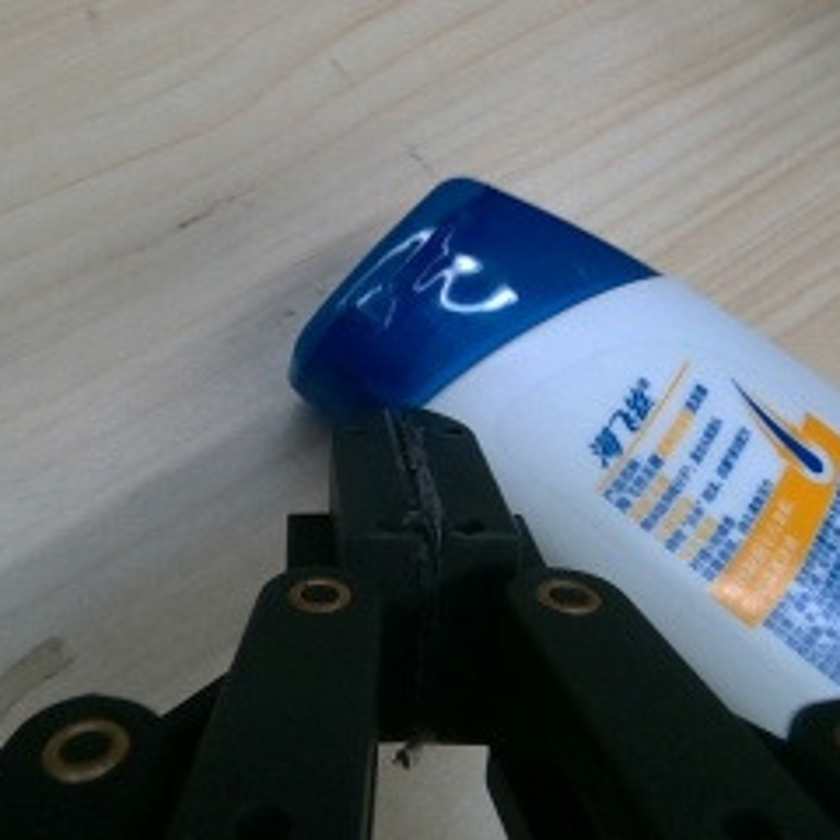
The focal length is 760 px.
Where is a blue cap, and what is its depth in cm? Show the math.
Location: (481, 267)
Edges: (290, 373), (562, 221)
Size in pixels = √((562 − 290)² + (373 − 221)²) = 312 px
Real size ≈ 5.1 cm
Distance from the camera = focal length × real size / size in pixels = 760 × 5.1 / 312 = 12.4 cm
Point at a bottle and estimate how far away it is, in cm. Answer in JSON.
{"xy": [831, 575], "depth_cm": 10.5}
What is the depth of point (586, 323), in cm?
11.5
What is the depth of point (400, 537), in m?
0.077
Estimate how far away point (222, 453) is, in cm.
13.2
